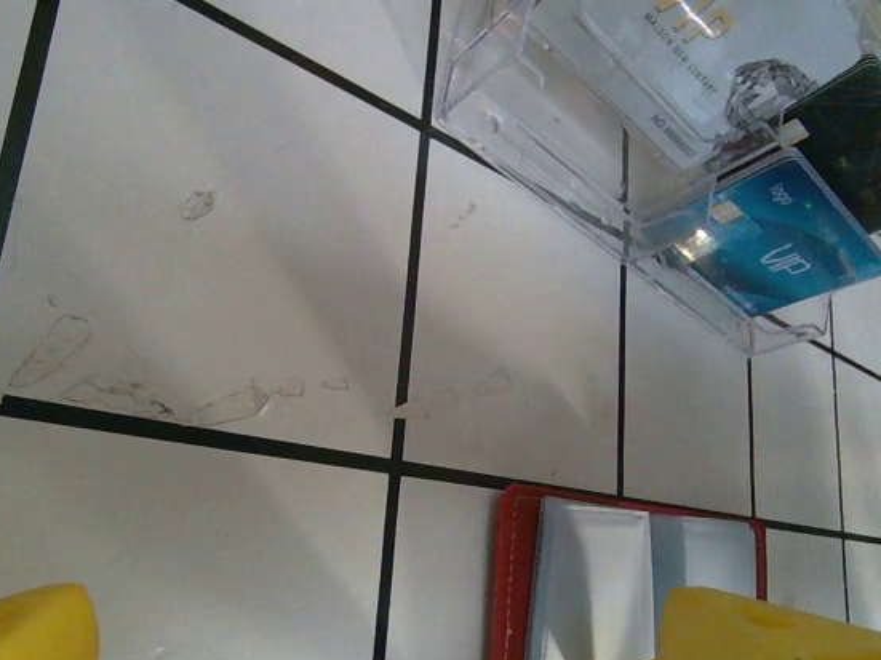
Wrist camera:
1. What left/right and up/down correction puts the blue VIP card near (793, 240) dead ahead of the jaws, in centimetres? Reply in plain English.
Approximately 16 centimetres right and 2 centimetres up.
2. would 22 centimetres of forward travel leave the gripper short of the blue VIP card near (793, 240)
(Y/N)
N
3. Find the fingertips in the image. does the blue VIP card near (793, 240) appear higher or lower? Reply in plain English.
In the image, the blue VIP card near (793, 240) appears higher than the fingertips.
